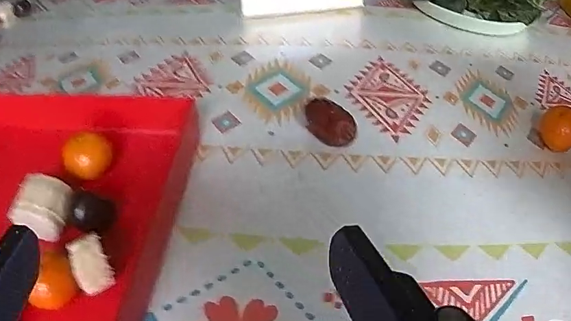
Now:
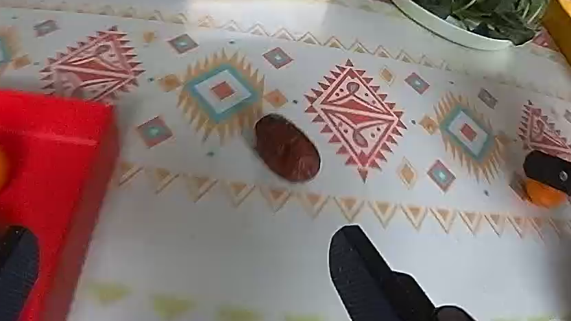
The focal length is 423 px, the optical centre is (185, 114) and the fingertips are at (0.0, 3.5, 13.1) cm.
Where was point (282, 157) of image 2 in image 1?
[326, 126]
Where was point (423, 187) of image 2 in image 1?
[448, 144]
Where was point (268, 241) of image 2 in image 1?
[320, 190]
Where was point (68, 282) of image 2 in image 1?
[164, 230]
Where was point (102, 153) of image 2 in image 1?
[187, 139]
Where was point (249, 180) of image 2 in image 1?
[303, 149]
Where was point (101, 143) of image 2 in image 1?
[185, 132]
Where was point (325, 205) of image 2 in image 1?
[365, 162]
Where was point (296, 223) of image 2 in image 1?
[342, 175]
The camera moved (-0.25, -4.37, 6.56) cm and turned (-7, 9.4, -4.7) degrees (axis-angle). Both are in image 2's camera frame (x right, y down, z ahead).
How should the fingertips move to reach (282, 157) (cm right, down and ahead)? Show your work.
Match in image 1: (326, 126)
Lens distortion: small
Without the rotation = (326, 126) rotated by (7, -9.4, 4.7) degrees = (253, 83)
Disparity in y = 83 - 157 = -74 px
Pixels from centre = 83 - 114 = -31 px
Depth = (focal length × move down - pixels from centre × move ahead) / disparity = (423 × (-4.37) - (-31) × 6.56) / (-74) = (-1848.51 - (-203.36)) / (-74) = -1645.15 / (-74) = 22.2 cm
Right of the camera = (x - centre x) × depth / focal length = (282 - 185) × 22.2 / 423 = 5.1 cm
Down from the camera = (y - centre y) × depth / focal length = (157 - 114) × 22.2 / 423 = 2.3 cm
Offset = (right, down, depth) - fingertips = (5.1, 2.3, 22.2) - (0.0, 3.5, 13.1) = (5.1, -1.2, 9.1) cm
If I closed now, would that point be between the fingertips? no
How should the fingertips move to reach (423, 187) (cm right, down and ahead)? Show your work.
Match in image 1: (448, 144)
Lens distortion: large, but it has little effect on this depth
Without the rotation = (448, 144) rotated by (7, -9.4, 4.7) degrees = (358, 109)
Disparity in y = 109 - 187 = -78 px
Pixels from centre = 109 - 114 = -5 px
Depth = (focal length × move down - pixels from centre × move ahead) / disparity = (423 × (-4.37) - (-5) × 6.56) / (-78) = (-1848.51 - (-32.8)) / (-78) = -1815.71 / (-78) = 23.3 cm
Right of the camera ≈ 15.0 cm
Down from the camera ≈ 4.6 cm
Offset = (right, down, depth) - fingertips = (15.0, 4.6, 23.3) - (0.0, 3.5, 13.1) = (15.0, 1.1, 10.2) cm
If I closed now, would that point be between the fingertips? no
